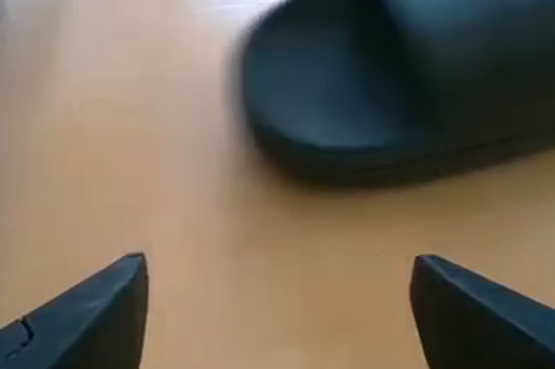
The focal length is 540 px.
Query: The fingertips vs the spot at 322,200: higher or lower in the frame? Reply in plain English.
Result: In the frame, the fingertips appear lower than the spot at 322,200.
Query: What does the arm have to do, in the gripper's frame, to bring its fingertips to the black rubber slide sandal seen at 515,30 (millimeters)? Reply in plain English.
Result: 79 mm to the right, 45 mm up and 74 mm forward, gripper frame.
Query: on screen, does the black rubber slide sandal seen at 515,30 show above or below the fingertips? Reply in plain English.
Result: The black rubber slide sandal seen at 515,30 appears above the fingertips in the image.
